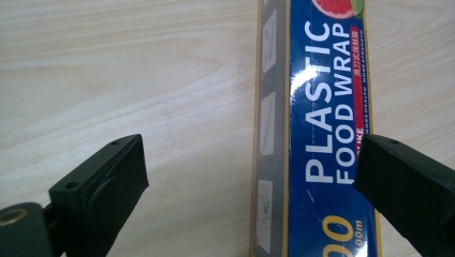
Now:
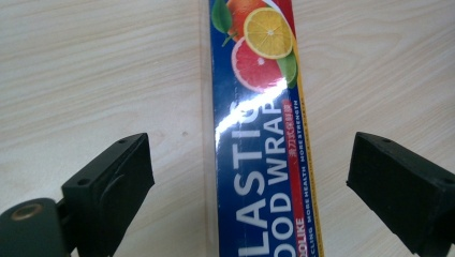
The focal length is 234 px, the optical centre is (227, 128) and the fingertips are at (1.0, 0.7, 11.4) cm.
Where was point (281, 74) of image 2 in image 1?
[351, 5]
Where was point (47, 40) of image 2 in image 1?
out of view
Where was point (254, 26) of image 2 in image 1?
out of view
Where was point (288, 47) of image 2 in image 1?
out of view
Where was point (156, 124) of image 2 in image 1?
[215, 53]
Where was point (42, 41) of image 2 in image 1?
out of view
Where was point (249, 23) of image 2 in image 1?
out of view
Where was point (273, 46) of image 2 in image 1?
out of view
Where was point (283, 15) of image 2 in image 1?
out of view
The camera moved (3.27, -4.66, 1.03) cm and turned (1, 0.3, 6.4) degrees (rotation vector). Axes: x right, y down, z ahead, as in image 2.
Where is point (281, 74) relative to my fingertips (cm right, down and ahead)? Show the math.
Match in image 1: (351, 5)
Lens distortion: small
Corrected for the turn = (351, 5) rotated by (-1, -0.3, -6.4) degrees = (334, -2)
Parallax in y = -2 − 74 = -76 px
Pixels from centre = -2 − 128 = -130 px
Depth = (focal length × move down − pixels from centre × move ahead) ÷ parallax = (234 × (-4.66) − (-130) × 1.03) ÷ (-76) = (-1090.44 − (-133.9)) ÷ (-76) = -956.54 ÷ (-76) = 12.6 cm
Right of the camera = (x − centre x) × depth ÷ focal length = (281 − 227) × 12.6 ÷ 234 = 2.9 cm
Down from the camera = (y − centre y) × depth ÷ focal length = (74 − 128) × 12.6 ÷ 234 = -2.9 cm
Offset = (right, down, depth) − fingertips = (2.9, -2.9, 12.6) − (1.0, 0.7, 11.4) = (1.9, -3.6, 1.2) cm
Would closing now pinch that exact spot? no
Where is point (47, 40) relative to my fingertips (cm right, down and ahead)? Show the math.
Match in image 1: out of view, so can't triangulate
Estimated depth ≈ 15.2 cm
Right of the camera = (x − centre x) × depth ÷ focal length = (47 − 227) × 15.2 ÷ 234 = -11.7 cm
Down from the camera = (y − centre y) × depth ÷ focal length = (40 − 128) × 15.2 ÷ 234 = -5.7 cm
Offset = (right, down, depth) − fingertips = (-11.7, -5.7, 15.2) − (1.0, 0.7, 11.4) = (-12.7, -6.4, 3.8) cm
Would closing now pinch that exact spot? no
